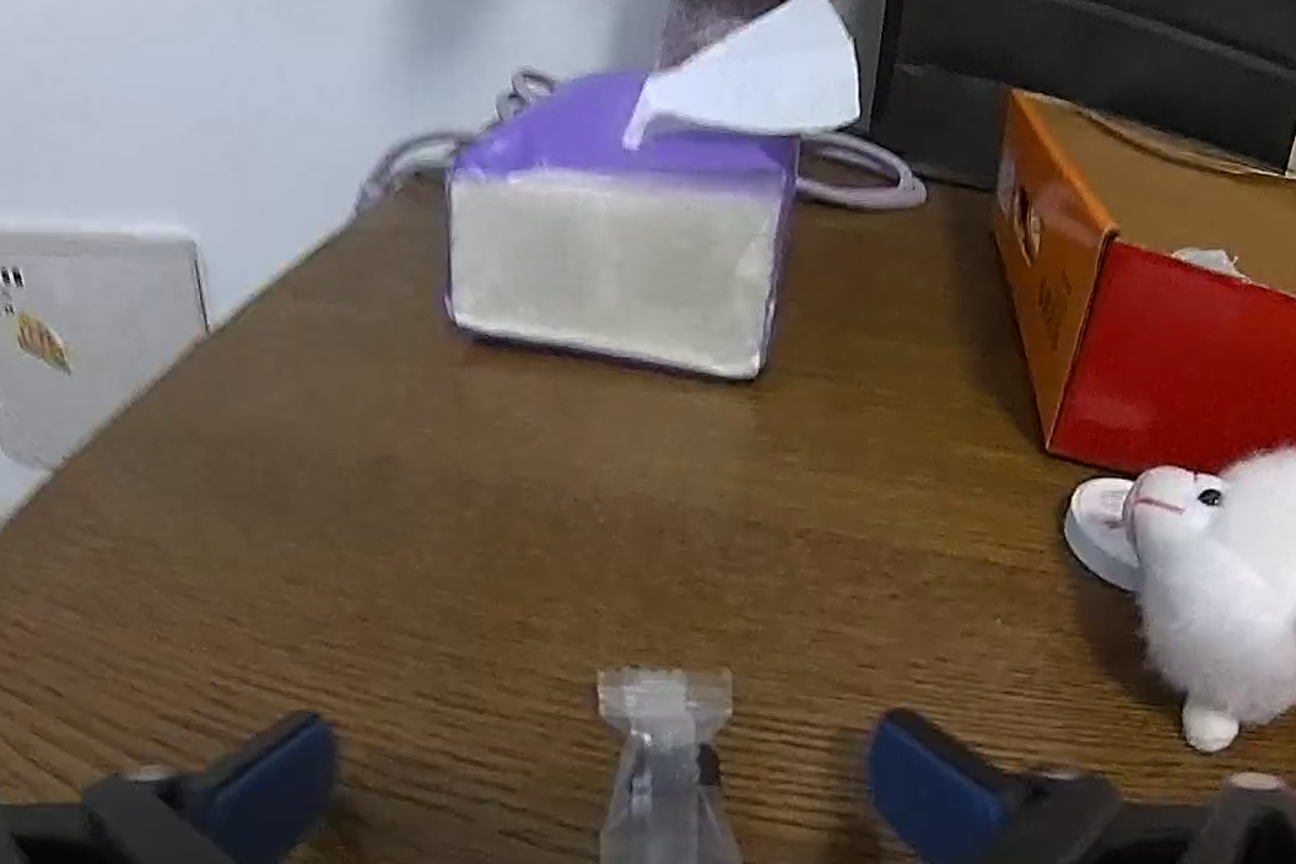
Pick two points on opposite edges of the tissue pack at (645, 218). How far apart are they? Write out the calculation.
Real span ≈ 9.8 cm
Edges: (449, 186), (782, 242)
Span in pixels = sqrt((782 - 449)^2 + (242 - 186)^2) = 338 px
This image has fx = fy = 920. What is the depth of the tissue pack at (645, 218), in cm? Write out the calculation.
Depth = focal length * real span / span in pixels = 920 * 9.8 / 338 = 26.7 cm
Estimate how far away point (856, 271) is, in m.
0.358
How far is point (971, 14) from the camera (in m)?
0.427
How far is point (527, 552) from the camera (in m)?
0.214
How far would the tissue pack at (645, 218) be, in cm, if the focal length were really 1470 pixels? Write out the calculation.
Depth = focal length * real span / span in pixels = 1470 * 9.8 / 338 = 42.6 cm
